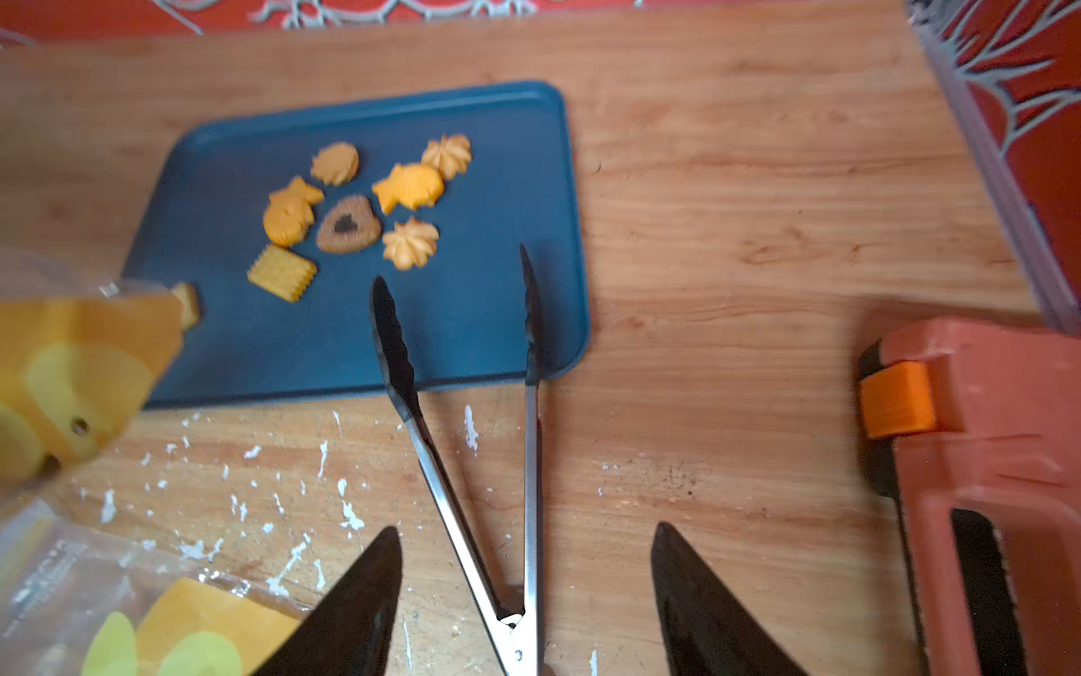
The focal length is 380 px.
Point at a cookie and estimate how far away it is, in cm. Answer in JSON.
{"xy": [351, 228], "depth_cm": 30.8}
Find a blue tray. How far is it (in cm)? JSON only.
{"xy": [268, 348], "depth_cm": 28.7}
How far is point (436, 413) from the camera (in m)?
0.263
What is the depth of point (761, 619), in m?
0.205
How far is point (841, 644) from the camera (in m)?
0.197
